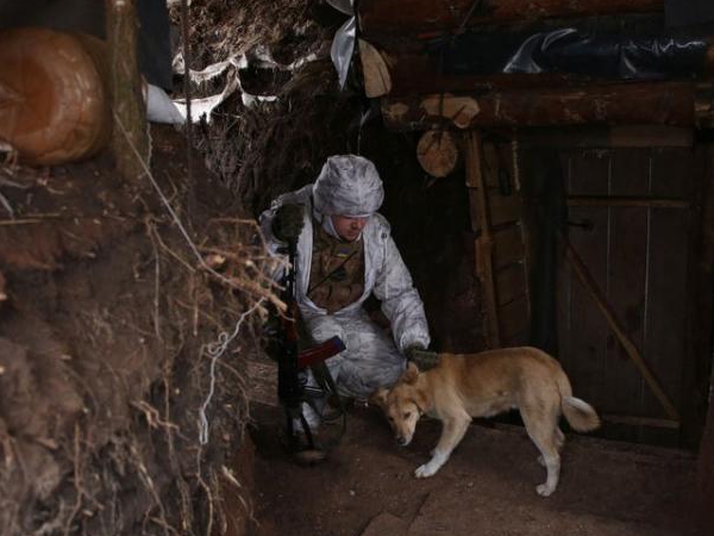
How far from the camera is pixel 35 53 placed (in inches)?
96.5

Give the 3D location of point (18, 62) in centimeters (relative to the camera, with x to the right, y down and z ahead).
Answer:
(-97, -59, 244)

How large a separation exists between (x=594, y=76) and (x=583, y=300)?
277 cm

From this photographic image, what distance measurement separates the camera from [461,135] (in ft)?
20.8

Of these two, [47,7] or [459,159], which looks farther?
[459,159]

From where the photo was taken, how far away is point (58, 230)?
2377 millimetres

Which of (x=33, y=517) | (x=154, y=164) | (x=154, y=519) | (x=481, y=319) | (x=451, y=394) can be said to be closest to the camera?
(x=33, y=517)

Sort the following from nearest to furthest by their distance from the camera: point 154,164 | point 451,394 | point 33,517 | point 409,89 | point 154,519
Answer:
point 33,517 → point 154,519 → point 154,164 → point 451,394 → point 409,89

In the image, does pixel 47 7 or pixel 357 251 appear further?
pixel 357 251

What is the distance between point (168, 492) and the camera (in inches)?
98.7

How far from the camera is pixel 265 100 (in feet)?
22.3

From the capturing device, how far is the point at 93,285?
2.41 meters

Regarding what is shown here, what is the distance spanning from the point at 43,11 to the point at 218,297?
3.50 ft

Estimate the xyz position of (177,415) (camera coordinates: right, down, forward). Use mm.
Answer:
(-546, 453, 2564)

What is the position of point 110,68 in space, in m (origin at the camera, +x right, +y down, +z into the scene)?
(-0.78, -0.64, 2.66)

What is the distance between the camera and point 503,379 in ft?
15.3

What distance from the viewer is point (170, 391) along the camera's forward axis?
2.54 meters

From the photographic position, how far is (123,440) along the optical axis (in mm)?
2236

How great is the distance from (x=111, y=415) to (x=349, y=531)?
2.50 metres

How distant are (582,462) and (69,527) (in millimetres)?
3635

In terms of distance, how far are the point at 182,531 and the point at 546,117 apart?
401 centimetres

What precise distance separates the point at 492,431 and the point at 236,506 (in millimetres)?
2218

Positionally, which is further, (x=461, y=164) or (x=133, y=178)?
(x=461, y=164)
